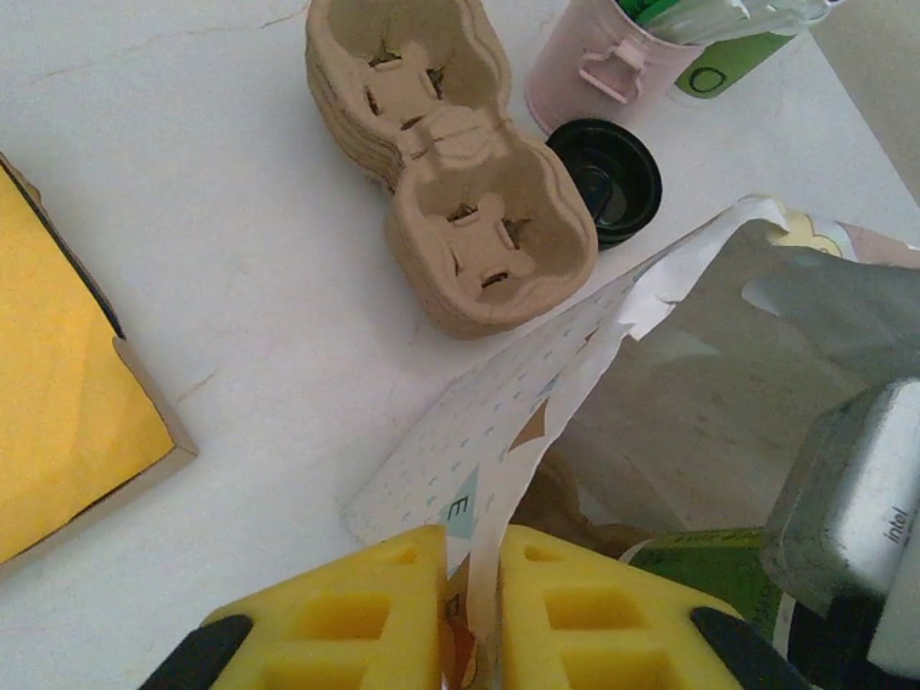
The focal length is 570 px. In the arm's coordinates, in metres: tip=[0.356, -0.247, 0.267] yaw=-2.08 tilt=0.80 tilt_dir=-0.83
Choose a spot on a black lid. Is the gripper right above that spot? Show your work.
Black lid: pixel (611, 166)
Spot straight below the gripper: (470, 554)
Gap right in the image ≈ 0.178 m
Gap up in the image ≈ 0.248 m
Image right, in the arm's axes = (cos(yaw), sin(yaw)) = (cos(-2.08), sin(-2.08)) = (-0.487, -0.873)
Image up, in the arm's axes = (-sin(yaw), cos(yaw)) = (0.873, -0.487)
Move = gap right · image right + gap up · image up = 0.178 · (-0.487, -0.873) + 0.248 · (0.873, -0.487) = (0.130, -0.276) m
Goal = tip + move = (0.356, -0.247) + (0.130, -0.276) = (0.486, -0.523) m
Length of the move = √(0.130² + (-0.276)²) = 0.305 m
Lined up (within 0.02 m)? 0.305 ≥ 0.02, so no
